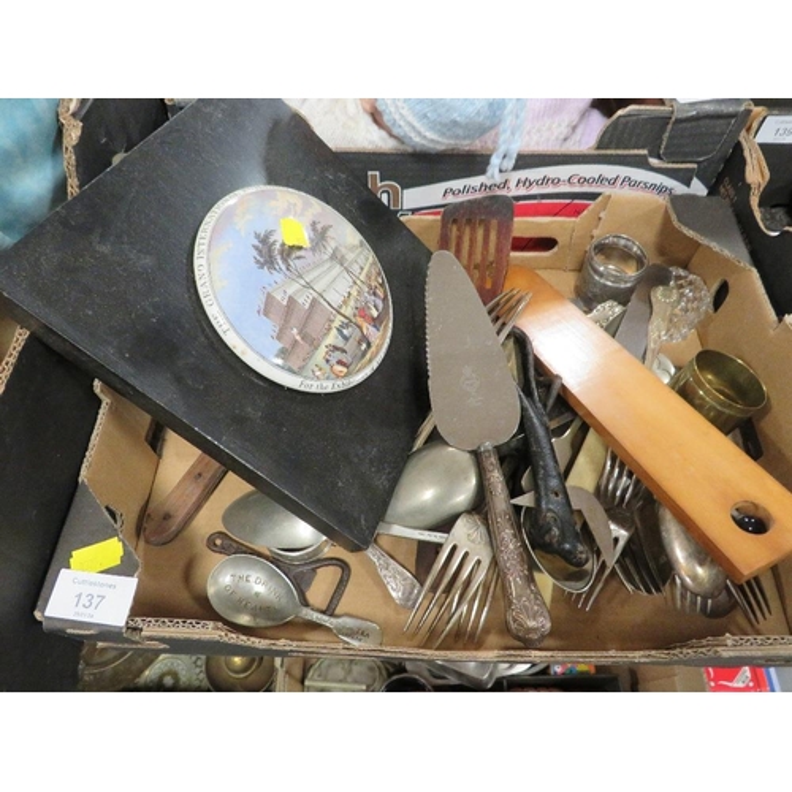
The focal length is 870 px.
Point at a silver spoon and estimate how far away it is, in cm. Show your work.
Position in the image: (300, 536)
Endpoints: (227, 507), (420, 588)
Span in pixels = √((420 - 227)² + (588 - 507)²) = 209 px
Physical span ≈ 12.4 cm
Distance = focal length × physical span / span in pixels = 870 × 12.4 / 209 = 51.6 cm
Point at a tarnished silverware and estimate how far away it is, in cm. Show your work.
Position in the image: (480, 425)
Endpoints: (439, 251), (534, 643)
Span in pixels = √((534 - 439)² + (643 - 251)²) = 403 px
Physical span ≈ 23.0 cm
Distance = focal length × physical span / span in pixels = 870 × 23.0 / 403 = 49.7 cm
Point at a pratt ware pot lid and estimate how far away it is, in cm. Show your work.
Position in the image: (293, 289)
Endpoints: (219, 201), (368, 376)
Span in pixels = √((368 - 219)² + (376 - 201)²) = 230 px
Physical span ≈ 12.3 cm
Distance = focal length × physical span / span in pixels = 870 × 12.3 / 230 = 46.5 cm
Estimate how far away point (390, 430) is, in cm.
49.4
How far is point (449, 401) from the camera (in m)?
0.497
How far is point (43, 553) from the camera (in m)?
0.473
